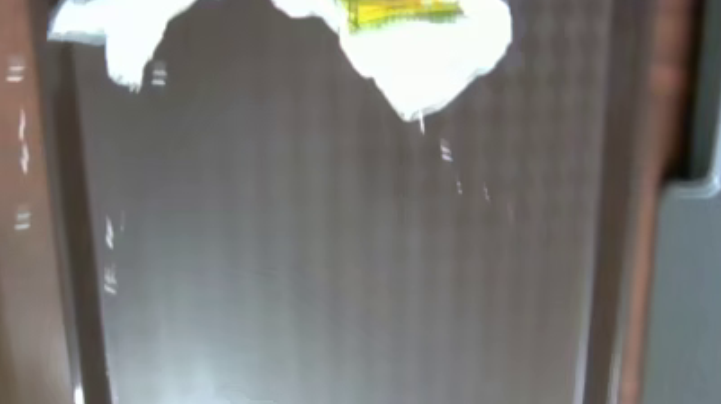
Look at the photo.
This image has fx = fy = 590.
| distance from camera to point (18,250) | 250 mm. |
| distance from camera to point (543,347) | 352 mm. |
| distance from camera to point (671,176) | 364 mm. |
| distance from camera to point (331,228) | 299 mm. |
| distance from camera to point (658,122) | 356 mm. |
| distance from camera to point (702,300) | 348 mm. |
